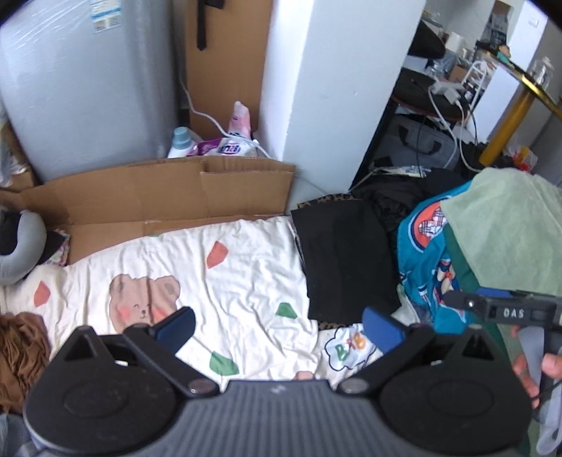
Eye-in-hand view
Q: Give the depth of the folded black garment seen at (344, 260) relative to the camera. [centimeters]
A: That's 61.2 centimeters.
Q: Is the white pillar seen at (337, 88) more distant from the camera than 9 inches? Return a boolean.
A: true
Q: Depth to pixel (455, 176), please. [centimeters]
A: That's 67.5 centimeters.
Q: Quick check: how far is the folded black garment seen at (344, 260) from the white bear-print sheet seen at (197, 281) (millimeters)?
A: I'd say 371 millimeters.
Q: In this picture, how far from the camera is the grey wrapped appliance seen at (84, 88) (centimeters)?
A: 37.6 centimeters.
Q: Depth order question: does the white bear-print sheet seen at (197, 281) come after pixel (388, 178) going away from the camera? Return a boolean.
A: false
